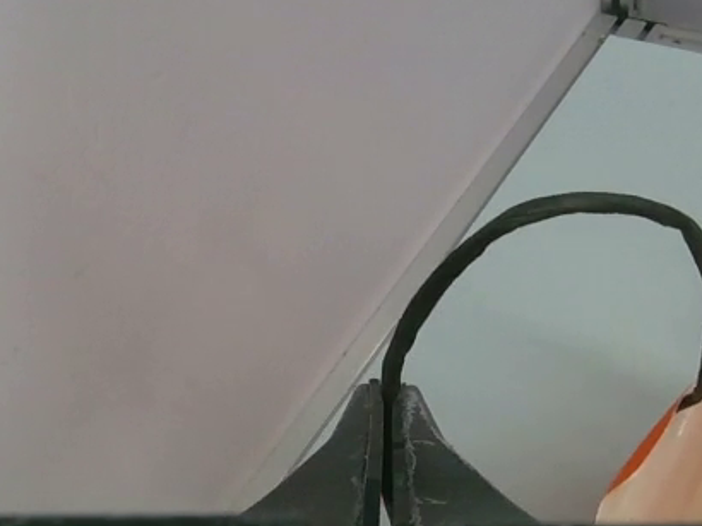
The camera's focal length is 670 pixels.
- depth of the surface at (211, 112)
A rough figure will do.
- 36 cm
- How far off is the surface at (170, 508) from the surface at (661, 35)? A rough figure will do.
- 59 cm
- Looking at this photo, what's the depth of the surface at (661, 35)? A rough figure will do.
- 62 cm
